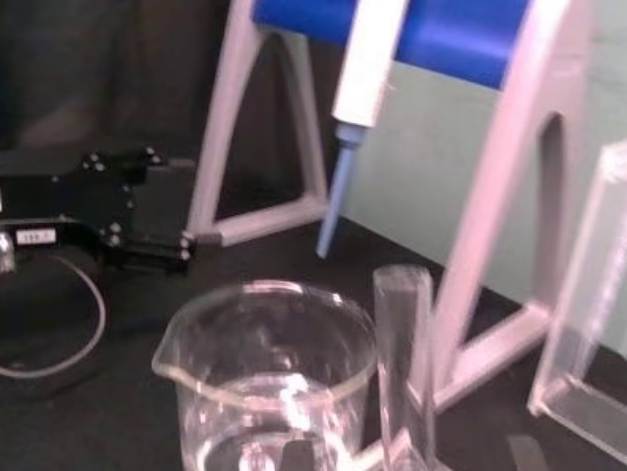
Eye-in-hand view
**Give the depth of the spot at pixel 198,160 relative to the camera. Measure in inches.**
32.1 inches.

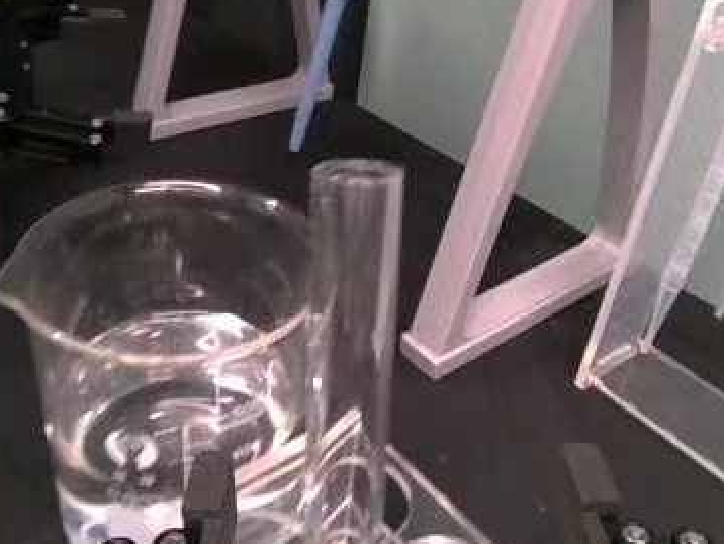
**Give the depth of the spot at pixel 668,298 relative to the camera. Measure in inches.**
14.3 inches.

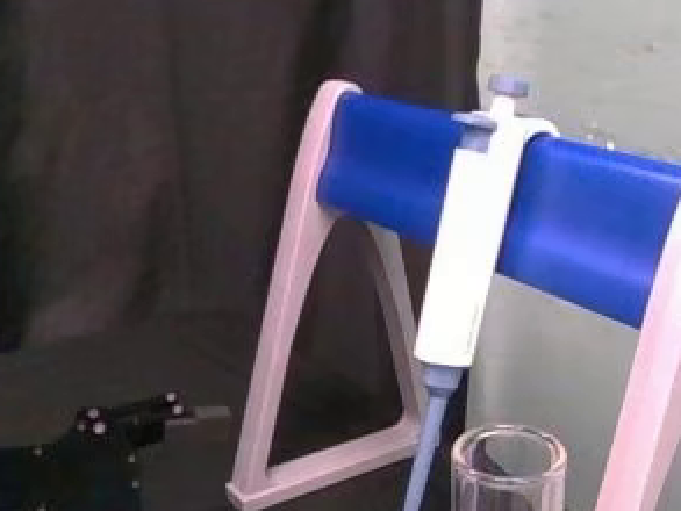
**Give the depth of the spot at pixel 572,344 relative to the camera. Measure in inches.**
38.9 inches.

